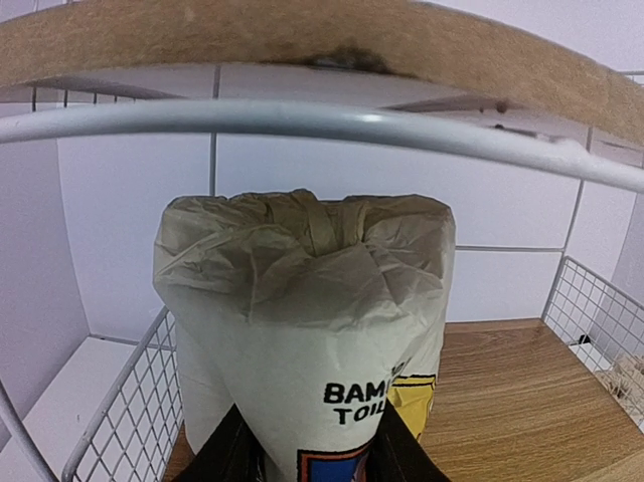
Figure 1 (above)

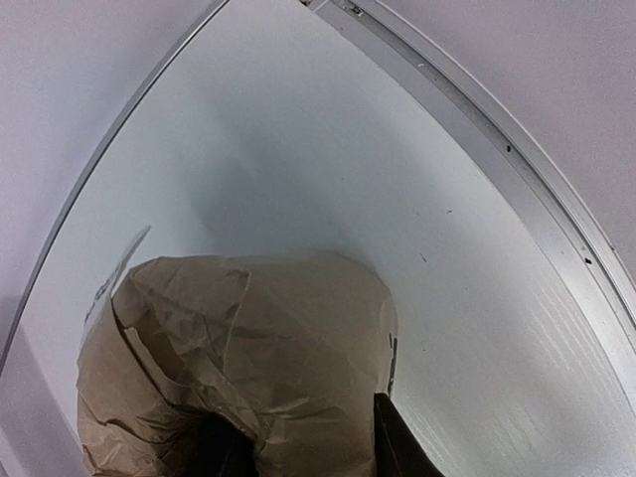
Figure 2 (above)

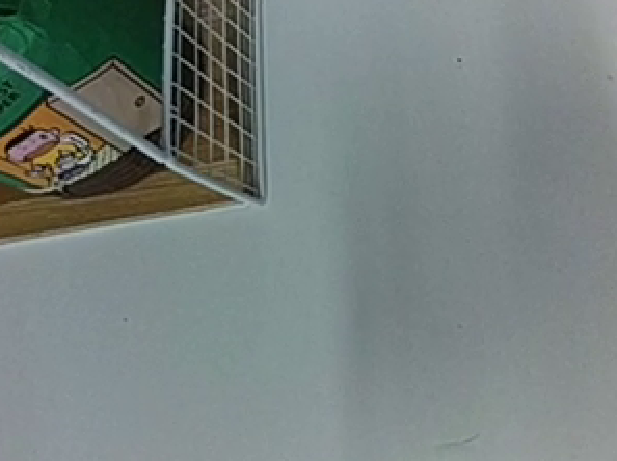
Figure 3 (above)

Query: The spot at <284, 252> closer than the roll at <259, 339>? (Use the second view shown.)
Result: no
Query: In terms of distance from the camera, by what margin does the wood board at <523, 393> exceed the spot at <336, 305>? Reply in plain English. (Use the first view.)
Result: The range offset of the wood board at <523, 393> beyond the spot at <336, 305> is 11.1 centimeters.
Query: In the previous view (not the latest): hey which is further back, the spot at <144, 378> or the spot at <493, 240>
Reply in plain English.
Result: Given the spot at <144, 378> and the spot at <493, 240>, the farther one from the lens is the spot at <493, 240>.
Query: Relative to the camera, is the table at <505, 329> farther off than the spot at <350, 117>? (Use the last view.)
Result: no
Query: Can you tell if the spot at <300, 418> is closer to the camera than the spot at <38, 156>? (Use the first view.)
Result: yes
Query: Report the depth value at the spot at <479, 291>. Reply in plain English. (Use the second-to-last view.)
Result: Seen from the camera, the spot at <479, 291> lies at a depth of 15.5 centimeters.
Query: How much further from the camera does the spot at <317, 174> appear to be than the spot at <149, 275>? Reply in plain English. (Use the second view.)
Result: The distance from the camera to the spot at <317, 174> exceeds that to the spot at <149, 275> by 10.5 centimeters.
